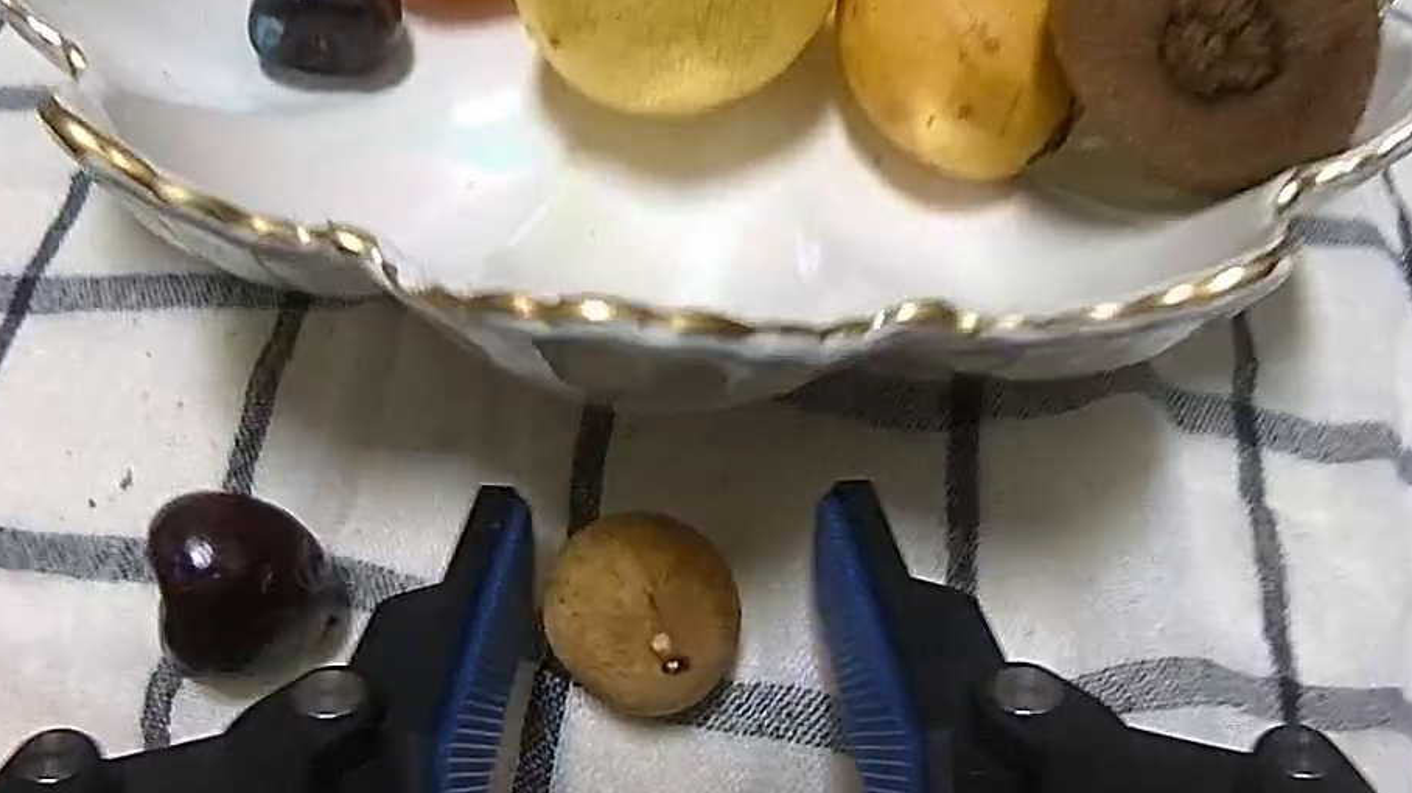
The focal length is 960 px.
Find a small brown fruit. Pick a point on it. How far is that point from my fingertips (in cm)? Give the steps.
Where the fingertips would meet: pixel (680, 521), depth ≈ 12.9 cm
Small brown fruit: pixel (643, 613), depth ≈ 11.0 cm
Ahead = object depth − fingertip depth = 11.0 − 12.9 = -1.9 cm
Right of the fingertips ≈ -0.5 cm
Down from the fingertips ≈ 0.6 cm
Straight-line distance = √(ahead² + right² + down²) = √((-1.9)² + (-0.5)² + 0.6²) = 2.1 cm
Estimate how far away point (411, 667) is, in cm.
8.4
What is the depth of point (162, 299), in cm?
15.8
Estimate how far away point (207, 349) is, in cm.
15.3
